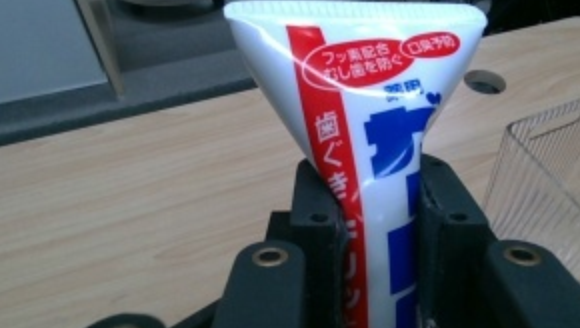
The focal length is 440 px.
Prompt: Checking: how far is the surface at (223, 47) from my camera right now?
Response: 1688 millimetres

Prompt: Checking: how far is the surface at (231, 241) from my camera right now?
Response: 355 millimetres

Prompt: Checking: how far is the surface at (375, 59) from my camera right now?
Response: 89 millimetres

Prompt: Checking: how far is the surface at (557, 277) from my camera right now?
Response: 62 millimetres

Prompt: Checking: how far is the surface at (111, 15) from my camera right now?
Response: 1881 millimetres

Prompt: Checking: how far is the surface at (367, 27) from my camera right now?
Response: 92 millimetres

